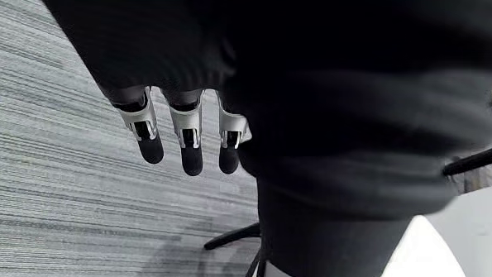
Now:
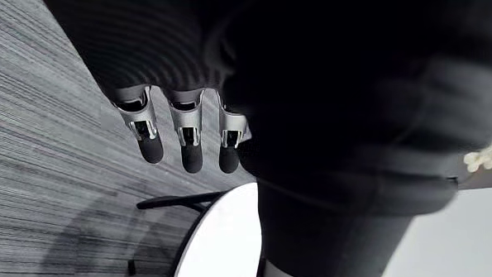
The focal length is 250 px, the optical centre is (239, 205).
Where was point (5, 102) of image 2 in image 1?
[66, 171]
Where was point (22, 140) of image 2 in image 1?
[84, 203]
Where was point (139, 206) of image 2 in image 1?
[206, 247]
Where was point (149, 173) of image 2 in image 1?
[212, 209]
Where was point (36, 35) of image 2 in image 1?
[88, 106]
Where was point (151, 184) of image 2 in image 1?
[217, 220]
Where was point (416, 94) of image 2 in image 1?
on the gripper
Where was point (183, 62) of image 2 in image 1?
on the gripper
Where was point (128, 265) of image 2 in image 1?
out of view
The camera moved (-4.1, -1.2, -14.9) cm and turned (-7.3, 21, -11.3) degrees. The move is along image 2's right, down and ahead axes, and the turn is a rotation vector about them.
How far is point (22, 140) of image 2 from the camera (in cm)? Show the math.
In image 1: (84, 203)
Lens distortion: small
With the camera's turn undone = (84, 203) rotated by (7.3, -21, 11.3) degrees = (-87, 108)
Parallax in x = -87 - 22 = -109 px
Pixels from centre = -87 - 239 = -326 px
Depth = (focal length * move right - pixels from centre * move ahead) / parallax = (250 * (-4.1) - (-326) * (-14.9)) / (-109) = (-1025 - 4857.4) / (-109) = -5882.4 / (-109) = 54.0 cm
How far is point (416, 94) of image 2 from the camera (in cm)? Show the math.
In image 1: it moves with the camera, so can't triangulate
Estimated depth ~ 4.2 cm
